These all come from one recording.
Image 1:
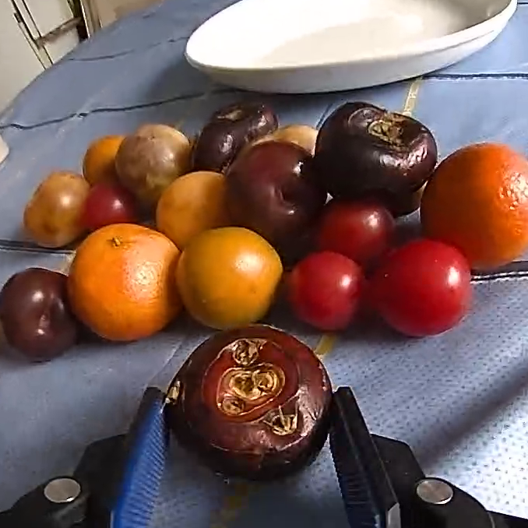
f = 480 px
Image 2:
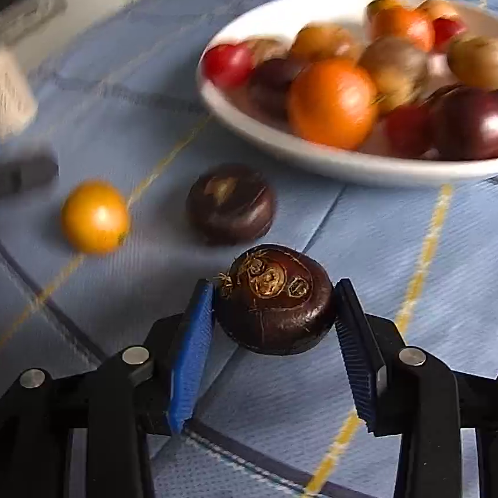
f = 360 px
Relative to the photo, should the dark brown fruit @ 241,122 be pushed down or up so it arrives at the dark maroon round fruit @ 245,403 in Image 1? down
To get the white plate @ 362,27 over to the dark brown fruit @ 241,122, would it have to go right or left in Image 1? left
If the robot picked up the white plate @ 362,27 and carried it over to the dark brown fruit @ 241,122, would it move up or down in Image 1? down
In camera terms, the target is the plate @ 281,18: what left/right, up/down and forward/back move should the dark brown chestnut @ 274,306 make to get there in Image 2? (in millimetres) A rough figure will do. right by 5 millimeters; up by 186 millimeters; forward by 173 millimeters
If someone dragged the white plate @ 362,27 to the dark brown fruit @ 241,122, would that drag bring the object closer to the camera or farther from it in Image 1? closer
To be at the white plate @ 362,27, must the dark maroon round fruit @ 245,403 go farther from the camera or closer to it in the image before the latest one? farther
